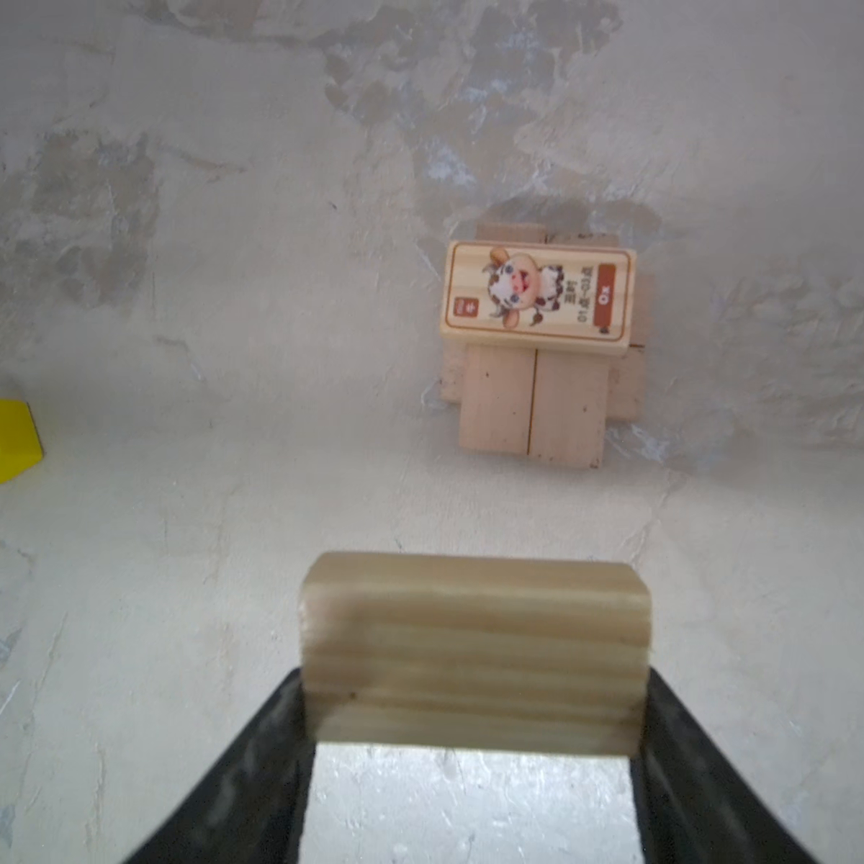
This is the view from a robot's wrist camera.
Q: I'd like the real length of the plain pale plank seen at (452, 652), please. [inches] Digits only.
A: 2.3
